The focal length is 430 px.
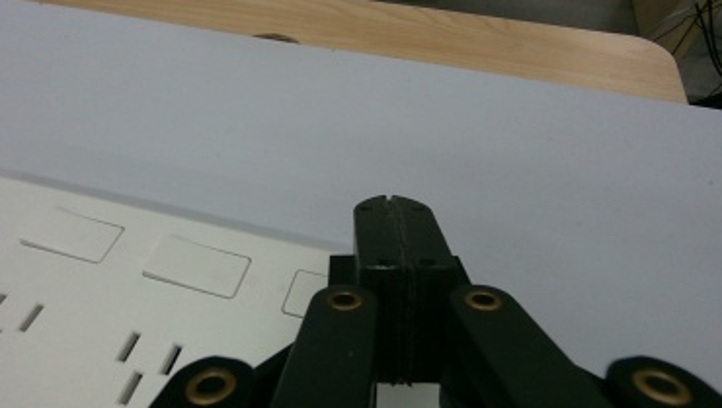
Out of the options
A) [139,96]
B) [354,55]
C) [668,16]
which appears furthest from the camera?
[668,16]

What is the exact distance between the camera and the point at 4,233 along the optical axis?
0.431ft

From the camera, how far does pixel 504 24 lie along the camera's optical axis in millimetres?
290

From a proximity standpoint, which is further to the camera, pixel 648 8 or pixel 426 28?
pixel 648 8

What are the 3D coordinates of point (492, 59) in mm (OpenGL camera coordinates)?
(83, 91, -267)

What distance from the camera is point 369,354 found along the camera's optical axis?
0.193ft

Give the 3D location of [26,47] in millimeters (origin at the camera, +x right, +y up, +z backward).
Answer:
(-194, 91, -240)

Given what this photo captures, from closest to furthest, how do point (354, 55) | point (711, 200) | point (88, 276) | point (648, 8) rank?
point (88, 276)
point (711, 200)
point (354, 55)
point (648, 8)

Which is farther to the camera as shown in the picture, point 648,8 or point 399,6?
point 648,8

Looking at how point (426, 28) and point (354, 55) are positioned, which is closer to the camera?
point (354, 55)

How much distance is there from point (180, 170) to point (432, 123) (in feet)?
0.377

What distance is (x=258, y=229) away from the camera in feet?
0.534

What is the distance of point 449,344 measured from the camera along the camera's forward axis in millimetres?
73

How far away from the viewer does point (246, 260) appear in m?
0.125

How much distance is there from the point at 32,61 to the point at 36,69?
0.40 inches

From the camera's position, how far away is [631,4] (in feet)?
4.996

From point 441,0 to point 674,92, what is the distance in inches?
57.73

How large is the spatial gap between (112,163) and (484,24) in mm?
245

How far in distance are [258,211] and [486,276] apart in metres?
0.090

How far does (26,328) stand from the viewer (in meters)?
0.112

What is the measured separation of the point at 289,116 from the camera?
203 mm

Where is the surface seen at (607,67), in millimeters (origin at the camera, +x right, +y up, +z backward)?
(152, 84, -263)

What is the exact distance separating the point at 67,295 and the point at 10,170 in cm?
10.2
